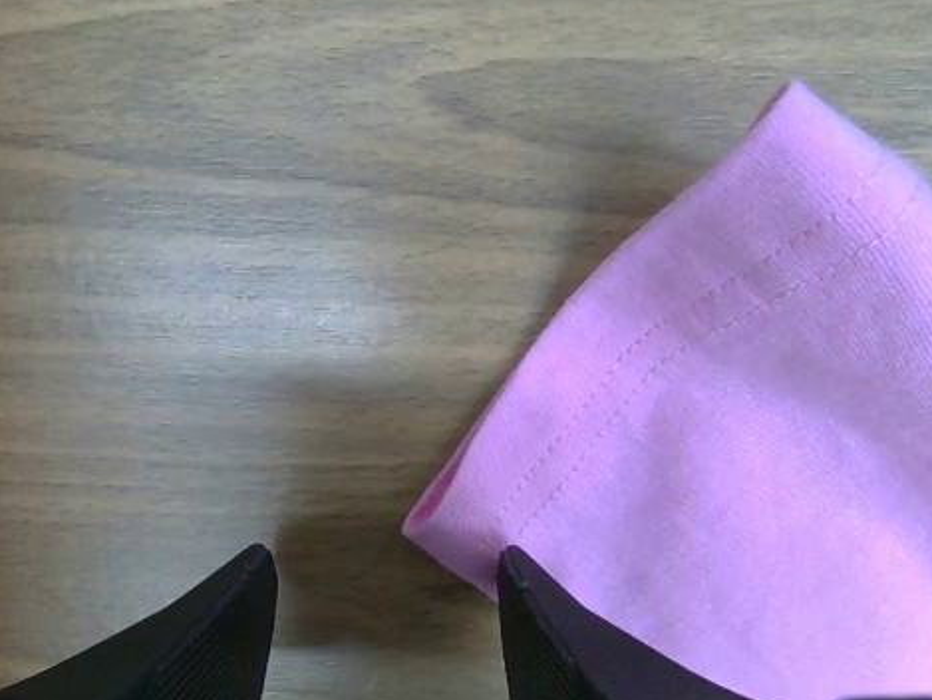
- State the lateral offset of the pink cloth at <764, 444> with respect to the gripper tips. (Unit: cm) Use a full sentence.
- The off-center distance of the pink cloth at <764, 444> from the gripper centerline is 7.1 centimeters right.
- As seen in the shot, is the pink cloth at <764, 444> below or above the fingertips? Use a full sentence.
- In the shot, the pink cloth at <764, 444> is above the fingertips.
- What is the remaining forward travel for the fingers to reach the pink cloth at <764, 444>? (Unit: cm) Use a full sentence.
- Looking down the gripper's axis, the fingertips are behind the pink cloth at <764, 444> by 1.3 centimeters.
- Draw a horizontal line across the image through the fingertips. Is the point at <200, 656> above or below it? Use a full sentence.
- In the image, the point at <200, 656> is below the fingertips.
